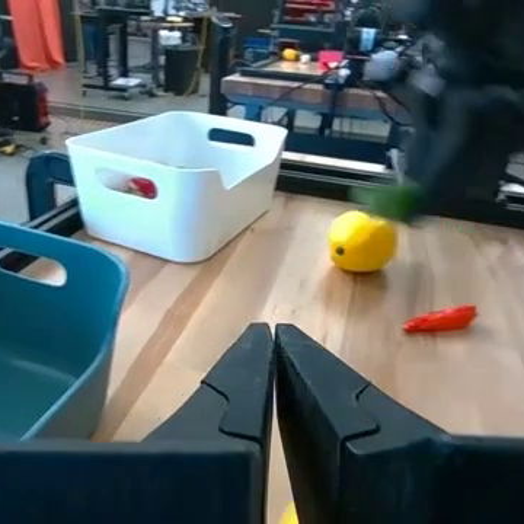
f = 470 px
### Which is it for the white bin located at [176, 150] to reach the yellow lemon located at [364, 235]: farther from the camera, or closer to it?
Closer.

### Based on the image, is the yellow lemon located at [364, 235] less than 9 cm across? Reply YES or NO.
YES.

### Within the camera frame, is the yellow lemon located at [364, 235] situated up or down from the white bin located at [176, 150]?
Down.

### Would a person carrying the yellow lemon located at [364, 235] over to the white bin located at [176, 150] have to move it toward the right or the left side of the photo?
Left.

